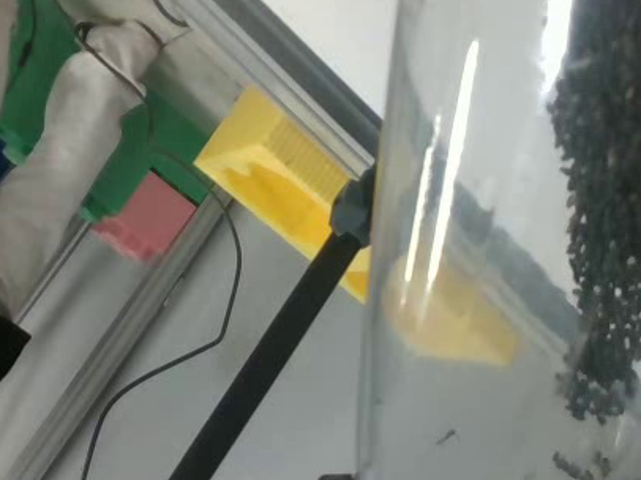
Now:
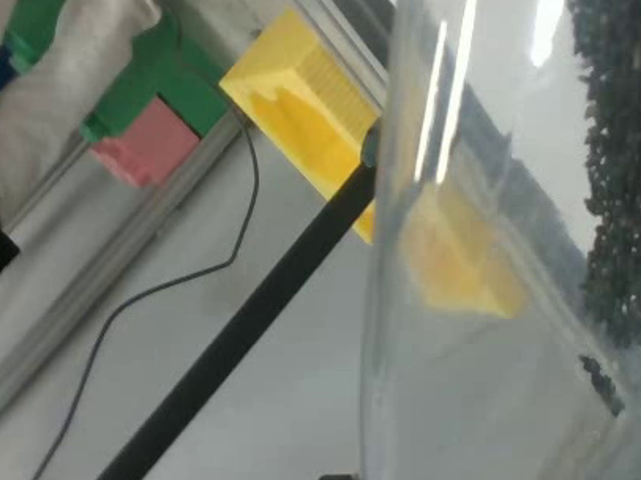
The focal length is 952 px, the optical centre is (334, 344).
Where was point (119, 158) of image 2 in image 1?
[120, 236]
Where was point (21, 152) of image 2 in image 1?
[21, 242]
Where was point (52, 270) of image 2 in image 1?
[66, 352]
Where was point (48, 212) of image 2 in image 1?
[58, 294]
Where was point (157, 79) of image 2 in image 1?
[149, 155]
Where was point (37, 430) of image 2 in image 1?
out of view
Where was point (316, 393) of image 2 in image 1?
[332, 451]
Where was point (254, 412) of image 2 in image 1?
[274, 476]
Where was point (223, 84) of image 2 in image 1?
[198, 163]
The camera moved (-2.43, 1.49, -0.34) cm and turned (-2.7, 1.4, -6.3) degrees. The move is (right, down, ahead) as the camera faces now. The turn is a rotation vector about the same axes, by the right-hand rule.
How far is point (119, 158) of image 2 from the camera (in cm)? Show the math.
Same point in image 1: (120, 236)
Lens distortion: small
Corrected for the turn = (120, 236) rotated by (2.7, -1.4, 6.3) degrees = (110, 165)
Disparity in x = 110 − 119 = -9 px, too small to triangulate
Depth by eye ≈ 246.1 cm
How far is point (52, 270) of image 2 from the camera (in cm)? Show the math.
Same point in image 1: (66, 352)
Lens distortion: small
Corrected for the turn = (66, 352) rotated by (2.7, -1.4, 6.3) degrees = (44, 276)
Disparity in x = 44 − 52 = -8 px, too small to triangulate
Depth by eye ≈ 278.7 cm
